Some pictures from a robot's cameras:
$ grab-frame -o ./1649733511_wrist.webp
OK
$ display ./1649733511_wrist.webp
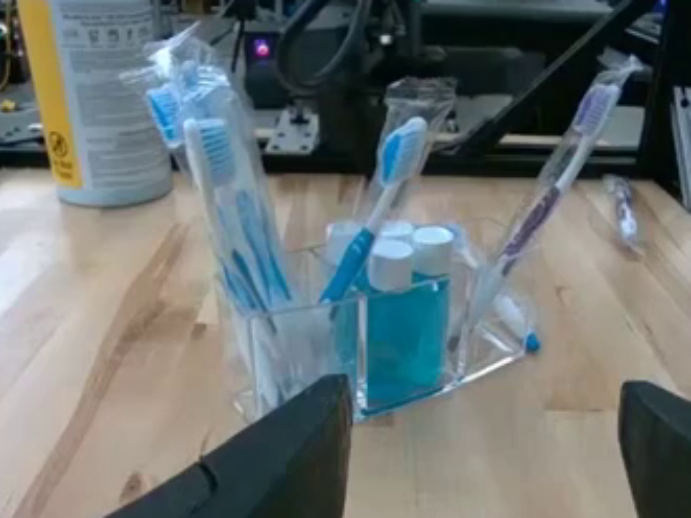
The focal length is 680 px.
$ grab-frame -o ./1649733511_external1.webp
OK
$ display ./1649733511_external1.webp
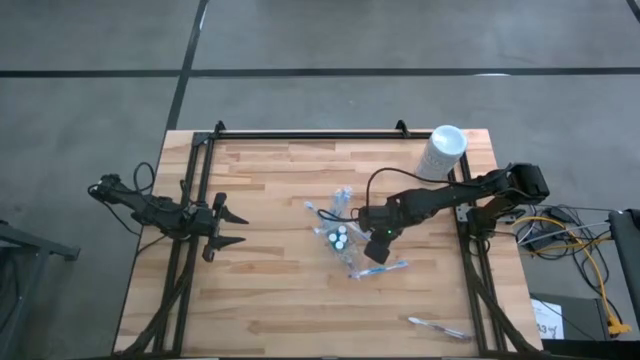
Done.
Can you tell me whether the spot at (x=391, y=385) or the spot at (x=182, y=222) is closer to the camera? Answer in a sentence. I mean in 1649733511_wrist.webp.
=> The spot at (x=391, y=385) sits closer.
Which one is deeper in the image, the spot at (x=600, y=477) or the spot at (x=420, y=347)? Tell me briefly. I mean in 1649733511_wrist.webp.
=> Farther: the spot at (x=420, y=347)
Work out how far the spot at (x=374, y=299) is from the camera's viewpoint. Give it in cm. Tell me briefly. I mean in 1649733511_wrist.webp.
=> Roughly 35.9cm from the viewpoint.
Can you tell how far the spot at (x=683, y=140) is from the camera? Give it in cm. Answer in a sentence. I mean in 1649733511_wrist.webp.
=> I'd estimate 73.7cm.
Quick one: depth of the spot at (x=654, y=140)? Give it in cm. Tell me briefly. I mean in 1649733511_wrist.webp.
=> 77.1cm or so.
